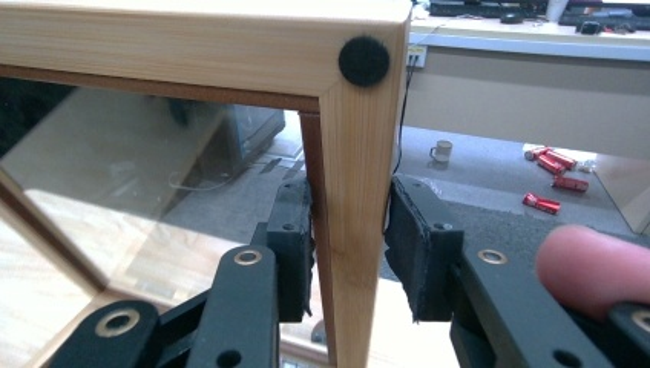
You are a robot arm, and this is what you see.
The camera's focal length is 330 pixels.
Measured from the camera, the spot at (476, 218) is 152 cm away.
As the crow flies, the spot at (518, 272) to the spot at (586, 25) is 154 cm.
Looking through the camera, the spot at (442, 315) is about 8 cm away.
